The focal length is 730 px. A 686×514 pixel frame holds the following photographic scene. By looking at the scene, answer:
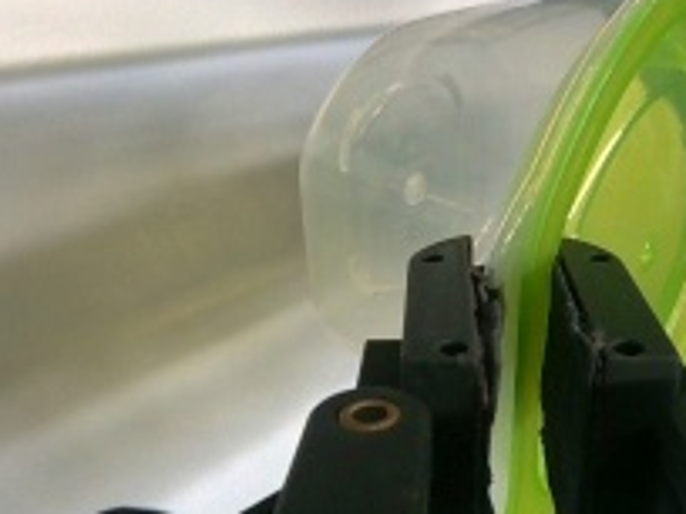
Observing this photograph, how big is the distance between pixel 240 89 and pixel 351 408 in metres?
0.20

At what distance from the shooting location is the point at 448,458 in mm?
77

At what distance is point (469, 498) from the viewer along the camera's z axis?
0.08 metres

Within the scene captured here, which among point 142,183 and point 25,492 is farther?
point 142,183

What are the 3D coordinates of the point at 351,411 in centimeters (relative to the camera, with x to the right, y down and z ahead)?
(0.1, 1.5, 7.2)

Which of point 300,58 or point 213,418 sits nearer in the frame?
point 213,418

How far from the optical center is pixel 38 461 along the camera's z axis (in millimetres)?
177

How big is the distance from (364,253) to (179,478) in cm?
7.9

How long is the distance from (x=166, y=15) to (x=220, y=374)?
107 millimetres

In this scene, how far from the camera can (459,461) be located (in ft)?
0.25

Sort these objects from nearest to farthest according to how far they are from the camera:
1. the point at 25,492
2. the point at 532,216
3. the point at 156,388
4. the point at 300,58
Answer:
the point at 532,216 < the point at 25,492 < the point at 156,388 < the point at 300,58

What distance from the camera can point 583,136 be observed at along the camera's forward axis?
98 millimetres

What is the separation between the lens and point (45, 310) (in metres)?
0.19

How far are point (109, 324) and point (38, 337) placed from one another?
0.02 m

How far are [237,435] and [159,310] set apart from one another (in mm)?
41

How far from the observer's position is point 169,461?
195 millimetres

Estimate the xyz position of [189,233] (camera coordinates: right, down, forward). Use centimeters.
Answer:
(-4.4, -0.7, 22.1)

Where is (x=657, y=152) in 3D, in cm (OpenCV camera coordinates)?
(7.4, -2.5, 16.3)

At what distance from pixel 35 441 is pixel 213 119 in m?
0.11

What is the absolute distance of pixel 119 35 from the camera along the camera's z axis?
21.4cm

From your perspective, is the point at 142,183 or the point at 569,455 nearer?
the point at 569,455

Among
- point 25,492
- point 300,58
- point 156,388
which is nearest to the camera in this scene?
point 25,492

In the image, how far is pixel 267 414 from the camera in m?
0.22
